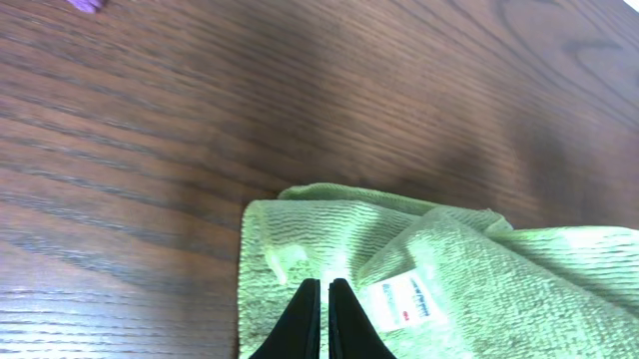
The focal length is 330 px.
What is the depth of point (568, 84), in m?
0.306
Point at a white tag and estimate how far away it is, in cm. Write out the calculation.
Location: (397, 302)
Edges: (390, 278), (408, 326)
Size in pixels = √((408 - 390)² + (326 - 278)²) = 51 px
Actual size ≈ 2.4 cm
Distance = focal length × actual size / size in pixels = 330 × 2.4 / 51 = 15.5 cm
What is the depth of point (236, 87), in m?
0.169
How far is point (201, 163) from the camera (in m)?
0.158
